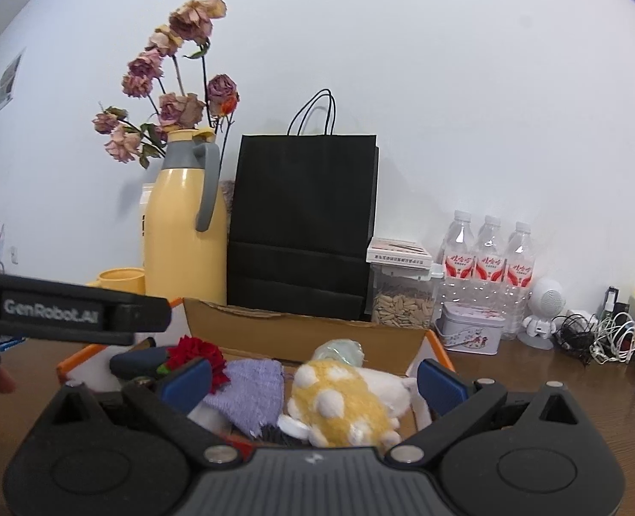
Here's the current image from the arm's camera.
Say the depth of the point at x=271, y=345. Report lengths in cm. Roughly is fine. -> 40 cm.
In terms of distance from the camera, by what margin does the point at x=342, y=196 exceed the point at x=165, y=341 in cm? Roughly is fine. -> 16 cm.
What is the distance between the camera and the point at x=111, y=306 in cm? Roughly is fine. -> 9 cm.
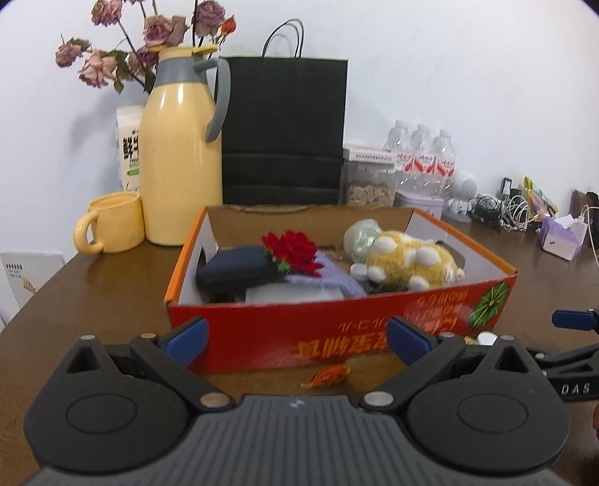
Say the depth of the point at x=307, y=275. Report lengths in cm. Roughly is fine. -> 25 cm.
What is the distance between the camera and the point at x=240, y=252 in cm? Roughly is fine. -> 27 cm.
